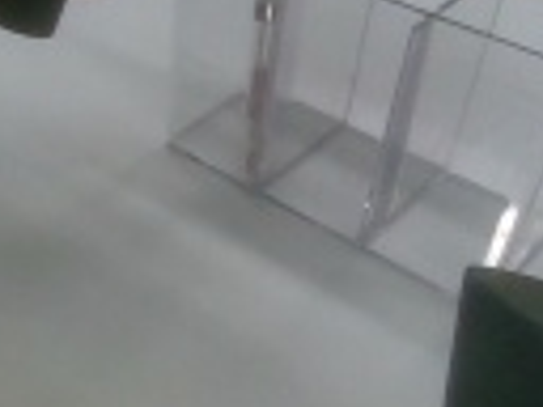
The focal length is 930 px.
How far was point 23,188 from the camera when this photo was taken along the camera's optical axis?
317 mm

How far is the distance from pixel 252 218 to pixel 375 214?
0.043 metres

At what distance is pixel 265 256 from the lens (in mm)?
307

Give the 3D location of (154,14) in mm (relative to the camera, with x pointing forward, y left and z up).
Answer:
(422, 54, 85)

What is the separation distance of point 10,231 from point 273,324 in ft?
0.303

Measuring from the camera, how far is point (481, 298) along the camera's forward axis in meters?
0.099

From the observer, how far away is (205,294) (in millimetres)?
289

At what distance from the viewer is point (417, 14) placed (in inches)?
10.25

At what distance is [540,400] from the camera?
9.0cm

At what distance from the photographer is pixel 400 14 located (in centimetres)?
26.3

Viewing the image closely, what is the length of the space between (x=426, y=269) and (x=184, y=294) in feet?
0.248

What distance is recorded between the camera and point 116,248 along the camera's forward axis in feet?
0.986

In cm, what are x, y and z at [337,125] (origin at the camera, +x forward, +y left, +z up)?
(29.4, -1.8, 2.4)

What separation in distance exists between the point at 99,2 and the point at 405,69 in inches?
7.97

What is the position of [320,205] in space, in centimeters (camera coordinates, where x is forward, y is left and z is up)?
(31.5, -1.5, -0.1)

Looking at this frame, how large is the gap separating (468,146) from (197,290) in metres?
0.088

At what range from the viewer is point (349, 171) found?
0.988 feet

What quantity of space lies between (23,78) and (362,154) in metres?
0.153
